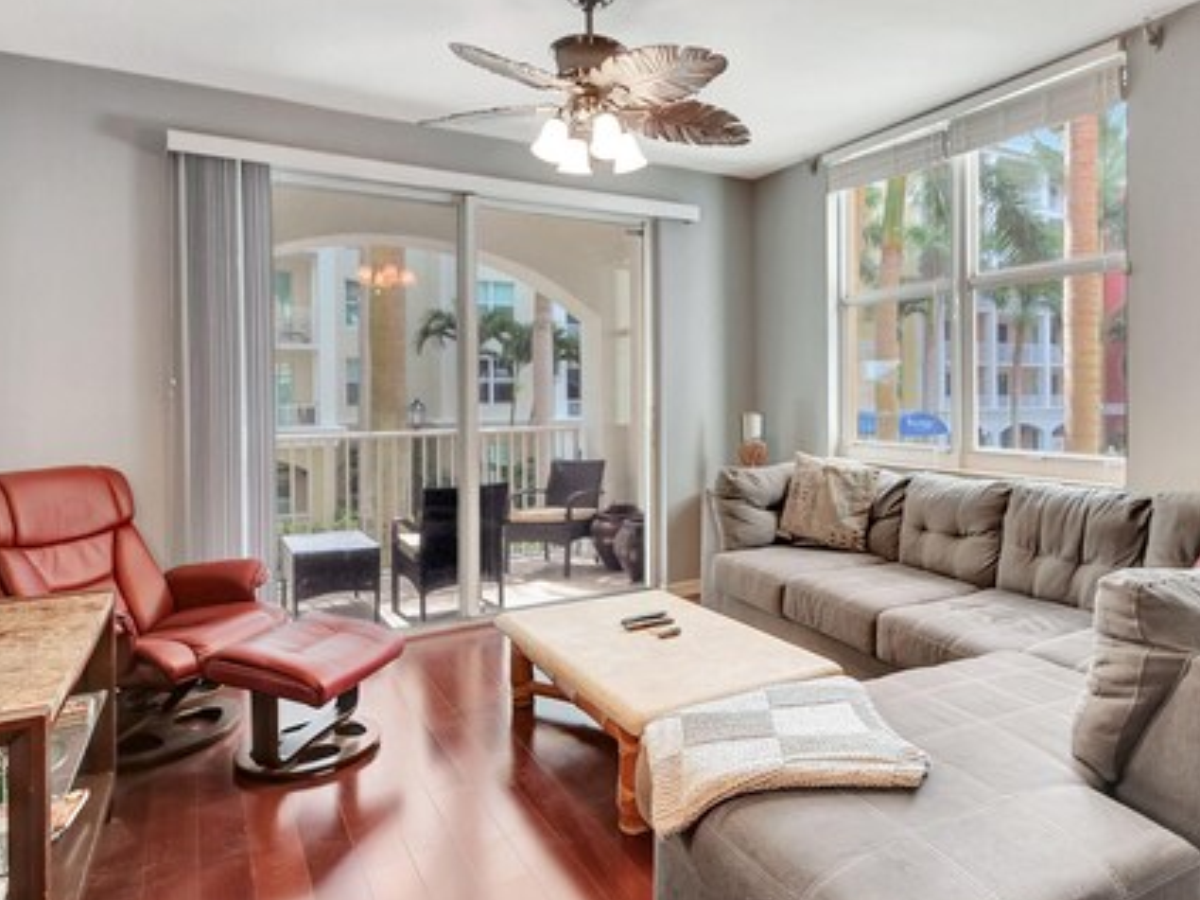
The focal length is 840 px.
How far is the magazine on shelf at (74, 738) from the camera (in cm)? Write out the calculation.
Edges: (93, 692), (53, 798)
True size: about 30.7 cm
Size in pixels = sqrt((93 - 53)^2 + (798 - 692)^2) = 113 px
Depth = focal length * true size / size in pixels = 840 * 30.7 / 113 = 228.2 cm
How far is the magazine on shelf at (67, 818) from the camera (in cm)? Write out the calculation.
Edges: (84, 788), (52, 841)
True size: about 15.7 cm
Size in pixels = sqrt((84 - 52)^2 + (841 - 788)^2) = 62 px
Depth = focal length * true size / size in pixels = 840 * 15.7 / 62 = 212.7 cm
